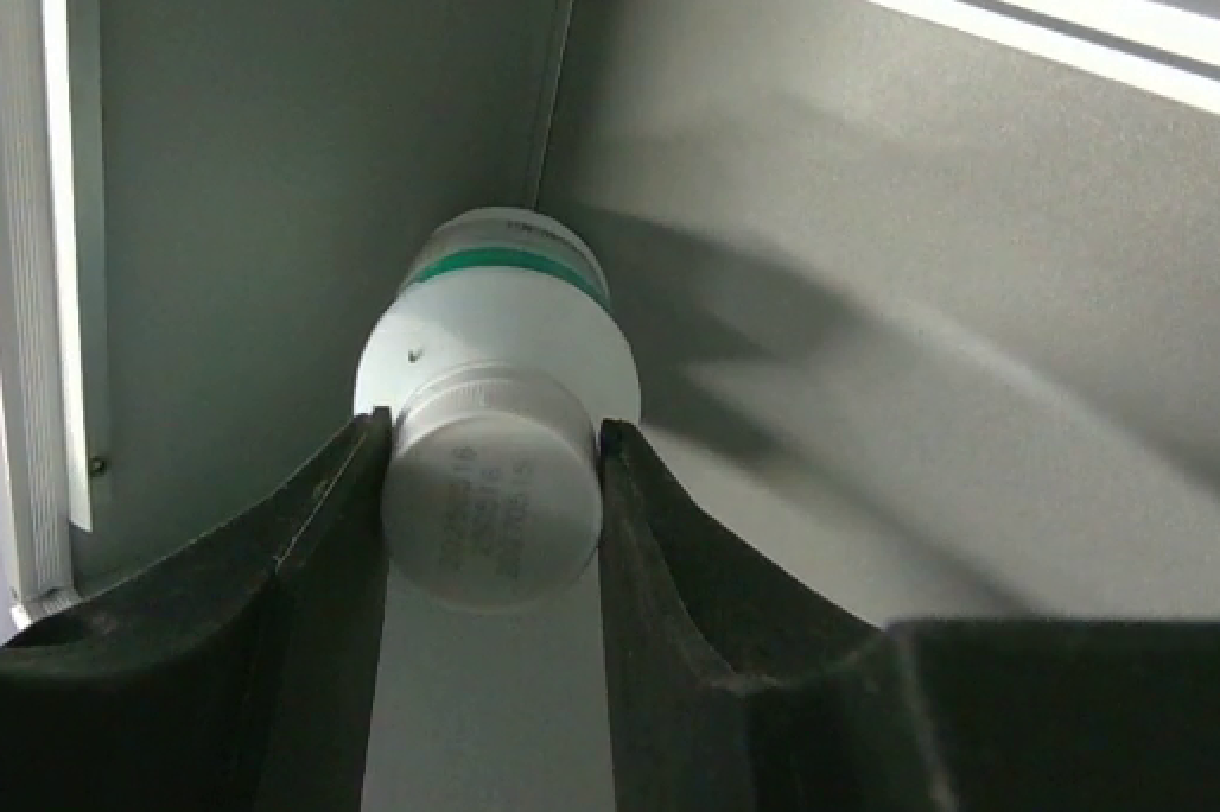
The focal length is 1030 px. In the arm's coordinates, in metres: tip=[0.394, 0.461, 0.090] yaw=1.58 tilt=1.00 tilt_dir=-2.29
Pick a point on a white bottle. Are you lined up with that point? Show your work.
White bottle: pixel (494, 362)
Spot straight below the gripper: (793, 342)
Error right in the picture ≈ 0.007 m (as if seen from straight overhead; perspective puts the point's pixel left of the landing spot)
Error up in the picture ≈ 0.015 m
Picture right, in the arm's axes = (cos(yaw), sin(yaw)) = (cos(1.58), sin(1.58)) = (-0.009, 1.000)
Picture up, in the arm's axes = (-sin(yaw), cos(yaw)) = (-1.000, -0.009)
Move = error right × picture right + error up × picture up = 0.007 × (-0.009, 1.000) + 0.015 × (-1.000, -0.009) = (-0.015, 0.007) m
New position = tip + move = (0.394, 0.461) + (-0.015, 0.007) = (0.379, 0.468) m
Length of the move = √((-0.015)² + 0.007²) = 0.017 m
Lined up (within 0.02 m)? 0.017 < 0.02, so yes
